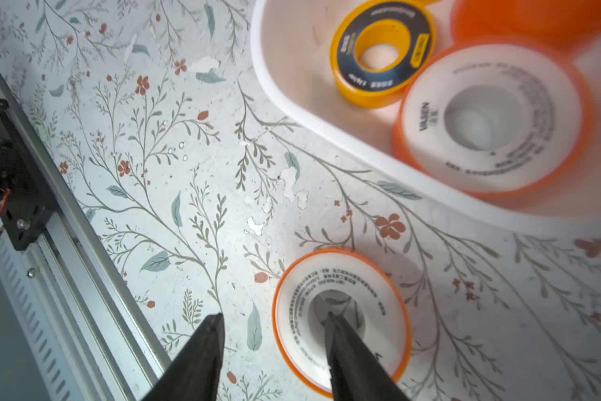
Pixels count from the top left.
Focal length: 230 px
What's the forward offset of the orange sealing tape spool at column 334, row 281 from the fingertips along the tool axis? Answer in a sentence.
The axial distance from the jaws to the orange sealing tape spool at column 334, row 281 is 3.1 centimetres.
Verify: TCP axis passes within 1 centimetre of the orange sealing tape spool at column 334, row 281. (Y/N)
N
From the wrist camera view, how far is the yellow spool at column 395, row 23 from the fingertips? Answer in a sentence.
From the fingertips, the distance to the yellow spool at column 395, row 23 comes to 16.2 centimetres.
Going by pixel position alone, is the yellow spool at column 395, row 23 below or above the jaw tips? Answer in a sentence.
In the frame, the yellow spool at column 395, row 23 is above the jaw tips.
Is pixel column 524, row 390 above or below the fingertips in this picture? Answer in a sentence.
Pixel column 524, row 390 appears below the fingertips in the picture.
